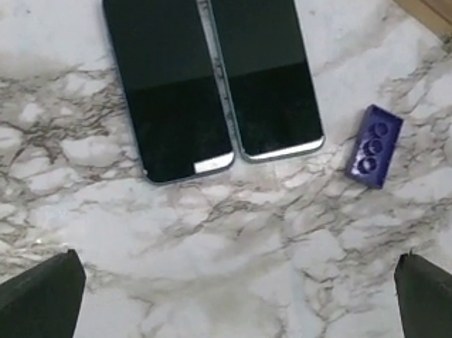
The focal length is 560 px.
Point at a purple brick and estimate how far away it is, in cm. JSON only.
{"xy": [379, 132], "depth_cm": 45.9}
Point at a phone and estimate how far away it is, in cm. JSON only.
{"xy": [155, 30], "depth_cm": 41.0}
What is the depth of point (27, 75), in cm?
38.9
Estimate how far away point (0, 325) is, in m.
0.10
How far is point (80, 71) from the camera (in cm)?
40.0
